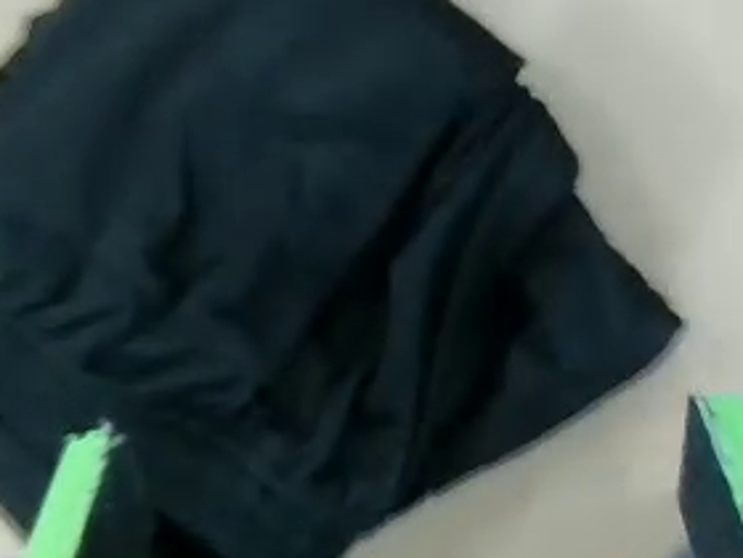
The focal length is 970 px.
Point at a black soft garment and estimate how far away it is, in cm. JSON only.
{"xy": [264, 227], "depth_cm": 27.4}
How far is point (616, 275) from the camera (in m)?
0.301
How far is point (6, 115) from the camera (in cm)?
27.9
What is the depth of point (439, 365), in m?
0.289
